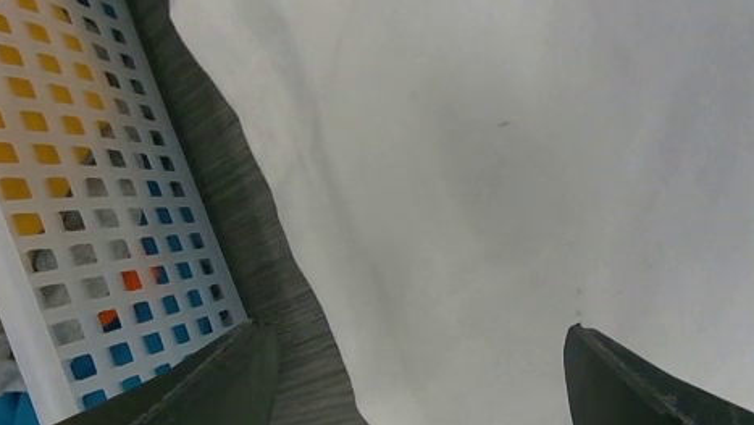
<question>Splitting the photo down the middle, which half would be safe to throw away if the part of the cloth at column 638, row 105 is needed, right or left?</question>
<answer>Left</answer>
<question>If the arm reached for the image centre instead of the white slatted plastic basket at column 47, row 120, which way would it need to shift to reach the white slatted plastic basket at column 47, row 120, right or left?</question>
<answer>Left</answer>
